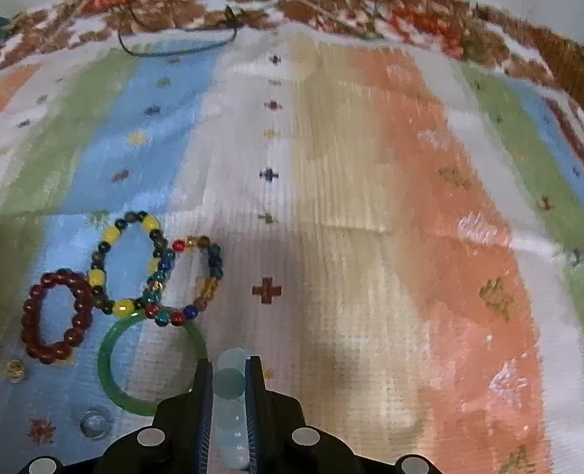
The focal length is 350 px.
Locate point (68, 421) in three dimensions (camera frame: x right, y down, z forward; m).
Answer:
(-0.140, 0.115, 0.167)

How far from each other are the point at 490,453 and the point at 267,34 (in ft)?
1.955

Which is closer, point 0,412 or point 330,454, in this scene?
point 330,454

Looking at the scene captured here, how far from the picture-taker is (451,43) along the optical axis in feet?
1.849

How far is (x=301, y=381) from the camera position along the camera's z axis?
0.199 m

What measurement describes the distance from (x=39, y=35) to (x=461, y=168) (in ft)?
2.757

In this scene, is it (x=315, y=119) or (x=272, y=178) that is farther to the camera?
(x=315, y=119)

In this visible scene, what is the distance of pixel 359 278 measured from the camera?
0.804ft

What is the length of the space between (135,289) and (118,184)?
0.379 ft

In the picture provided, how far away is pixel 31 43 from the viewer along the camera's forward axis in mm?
528

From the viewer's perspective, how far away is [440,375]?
0.210 metres

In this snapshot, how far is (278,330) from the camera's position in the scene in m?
0.218

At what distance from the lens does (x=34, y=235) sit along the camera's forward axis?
0.822 ft

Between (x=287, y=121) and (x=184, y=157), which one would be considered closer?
(x=184, y=157)

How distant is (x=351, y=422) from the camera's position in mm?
185

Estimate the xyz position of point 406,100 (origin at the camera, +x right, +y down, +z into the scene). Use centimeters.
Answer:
(15.1, -17.9, 41.7)

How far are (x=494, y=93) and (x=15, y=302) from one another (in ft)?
2.246

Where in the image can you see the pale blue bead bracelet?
[232, 405]
